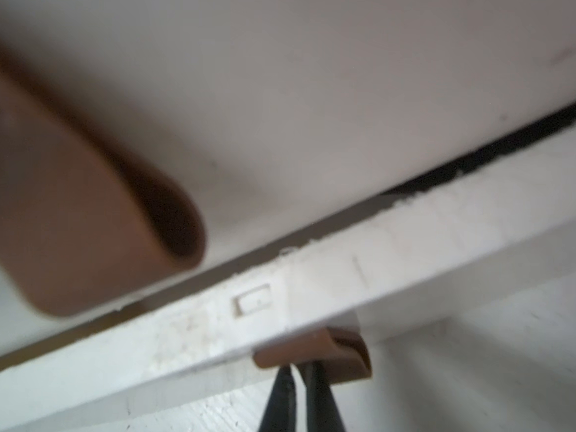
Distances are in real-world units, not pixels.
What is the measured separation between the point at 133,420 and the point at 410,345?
0.416 ft

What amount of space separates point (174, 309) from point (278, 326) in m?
0.026

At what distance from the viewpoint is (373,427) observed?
4.66 inches

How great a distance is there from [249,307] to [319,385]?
30mm

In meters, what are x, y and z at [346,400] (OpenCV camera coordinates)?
(0.021, 0.062, 0.124)

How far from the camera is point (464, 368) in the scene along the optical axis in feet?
0.368

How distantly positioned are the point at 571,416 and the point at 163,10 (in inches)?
5.47

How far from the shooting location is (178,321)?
0.077 m

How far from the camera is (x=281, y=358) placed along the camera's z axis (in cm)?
8.3

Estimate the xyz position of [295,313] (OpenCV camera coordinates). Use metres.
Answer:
(0.002, 0.018, 0.067)

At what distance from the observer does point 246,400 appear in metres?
0.139

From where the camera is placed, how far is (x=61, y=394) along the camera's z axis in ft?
0.285

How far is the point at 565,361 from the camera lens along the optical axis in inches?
4.04

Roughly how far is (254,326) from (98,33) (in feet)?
0.179

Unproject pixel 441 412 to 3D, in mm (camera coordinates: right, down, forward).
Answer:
(51, 60, 112)

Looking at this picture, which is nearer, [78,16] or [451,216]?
[78,16]

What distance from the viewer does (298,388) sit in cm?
12.8

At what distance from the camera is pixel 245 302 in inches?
2.83

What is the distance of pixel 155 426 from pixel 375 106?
160 mm
